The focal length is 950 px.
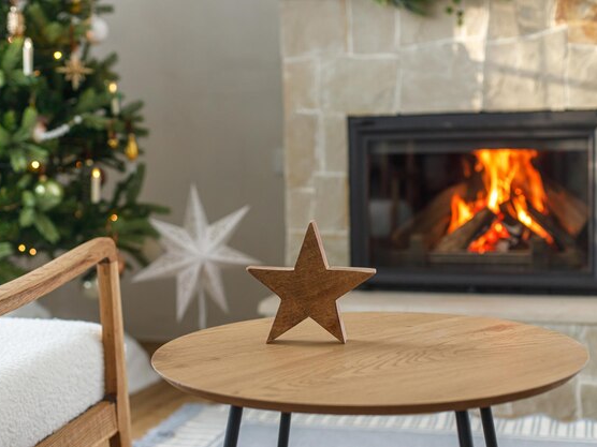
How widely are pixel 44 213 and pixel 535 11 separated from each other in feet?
5.27

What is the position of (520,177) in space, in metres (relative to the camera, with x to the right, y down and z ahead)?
(0.71, -0.15, 3.05)

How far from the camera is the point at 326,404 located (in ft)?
4.20

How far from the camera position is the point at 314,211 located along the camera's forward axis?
314 cm

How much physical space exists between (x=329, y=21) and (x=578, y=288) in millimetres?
1148

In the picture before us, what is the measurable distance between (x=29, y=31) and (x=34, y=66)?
0.11 metres

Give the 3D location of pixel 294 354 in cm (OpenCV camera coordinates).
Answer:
(-1, 22, 159)

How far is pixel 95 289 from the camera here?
3346 millimetres

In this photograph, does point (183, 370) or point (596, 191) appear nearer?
point (183, 370)

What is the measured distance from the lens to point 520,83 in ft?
9.60

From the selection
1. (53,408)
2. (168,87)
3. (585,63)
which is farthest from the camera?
(168,87)

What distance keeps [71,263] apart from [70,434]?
0.32 m

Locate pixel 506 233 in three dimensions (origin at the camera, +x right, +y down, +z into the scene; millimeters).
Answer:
(668, 31, 3080)

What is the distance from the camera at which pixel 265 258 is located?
3733mm

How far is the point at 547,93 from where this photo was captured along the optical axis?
2913mm

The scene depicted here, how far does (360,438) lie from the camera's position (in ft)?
8.63

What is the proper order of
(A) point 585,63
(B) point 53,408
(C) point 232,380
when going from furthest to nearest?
(A) point 585,63, (B) point 53,408, (C) point 232,380

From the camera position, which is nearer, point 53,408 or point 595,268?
point 53,408

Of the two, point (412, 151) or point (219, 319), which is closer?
point (412, 151)

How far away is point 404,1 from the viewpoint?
2.98 m

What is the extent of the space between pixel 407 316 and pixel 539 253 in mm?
1260

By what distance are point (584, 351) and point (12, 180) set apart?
1913 mm

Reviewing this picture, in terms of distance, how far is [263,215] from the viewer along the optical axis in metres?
3.73
